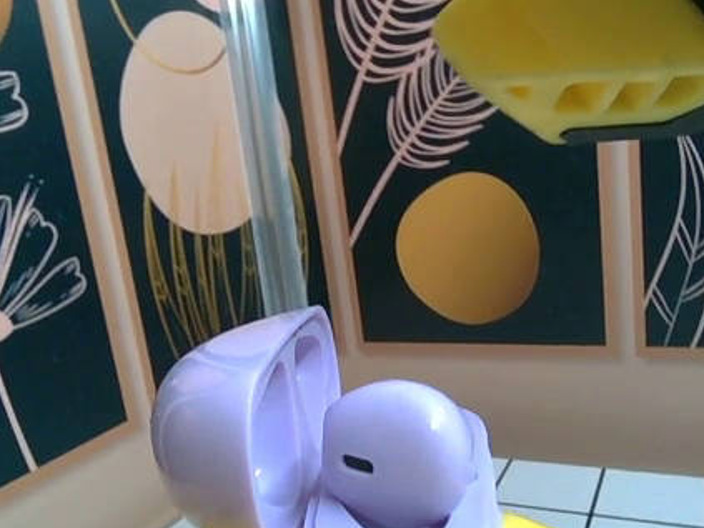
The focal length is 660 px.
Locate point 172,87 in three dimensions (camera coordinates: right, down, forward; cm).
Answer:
(-19.7, -19.3, 75.3)

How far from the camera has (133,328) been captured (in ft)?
2.252

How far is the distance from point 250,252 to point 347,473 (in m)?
0.802

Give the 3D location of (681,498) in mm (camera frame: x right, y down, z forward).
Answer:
(310, 220, 583)

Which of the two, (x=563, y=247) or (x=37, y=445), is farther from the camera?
(x=563, y=247)

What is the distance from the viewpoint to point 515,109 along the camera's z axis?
5.19 inches

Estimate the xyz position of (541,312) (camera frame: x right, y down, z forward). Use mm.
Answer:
(219, 56, 744)

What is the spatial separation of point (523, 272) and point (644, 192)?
0.514 feet

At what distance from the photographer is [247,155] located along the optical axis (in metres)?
0.857

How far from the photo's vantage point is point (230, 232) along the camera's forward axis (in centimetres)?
82.9

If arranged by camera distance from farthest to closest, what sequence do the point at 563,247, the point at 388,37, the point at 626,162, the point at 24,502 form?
the point at 388,37 > the point at 563,247 > the point at 626,162 > the point at 24,502

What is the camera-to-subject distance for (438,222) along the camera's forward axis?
78.5 centimetres

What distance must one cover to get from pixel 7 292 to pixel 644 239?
23.99 inches

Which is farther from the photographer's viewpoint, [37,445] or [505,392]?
[505,392]

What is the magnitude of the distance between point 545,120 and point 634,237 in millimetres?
602

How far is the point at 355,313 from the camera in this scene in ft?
2.834

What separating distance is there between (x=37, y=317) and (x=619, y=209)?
57.6 cm

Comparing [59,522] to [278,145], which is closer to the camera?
[59,522]

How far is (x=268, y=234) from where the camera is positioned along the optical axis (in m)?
0.871

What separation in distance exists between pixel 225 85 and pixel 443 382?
0.455 metres

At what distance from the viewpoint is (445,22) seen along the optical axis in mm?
126

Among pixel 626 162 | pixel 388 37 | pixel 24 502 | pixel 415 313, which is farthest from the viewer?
pixel 415 313

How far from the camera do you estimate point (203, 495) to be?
0.239ft
